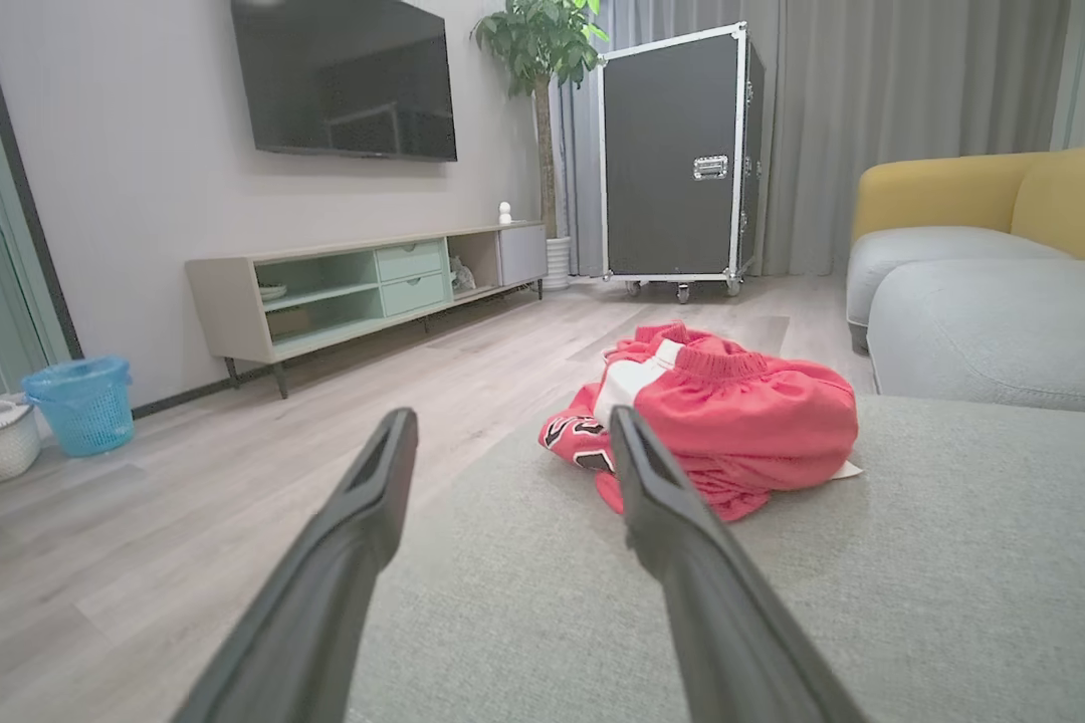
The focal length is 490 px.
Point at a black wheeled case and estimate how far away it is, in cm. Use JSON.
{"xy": [676, 157], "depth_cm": 254.0}
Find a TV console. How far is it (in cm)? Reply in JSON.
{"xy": [370, 286], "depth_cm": 206.0}
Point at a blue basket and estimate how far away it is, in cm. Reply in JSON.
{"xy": [80, 403], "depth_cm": 137.0}
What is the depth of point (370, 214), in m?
2.447
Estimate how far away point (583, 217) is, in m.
3.992
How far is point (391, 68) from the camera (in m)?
2.320
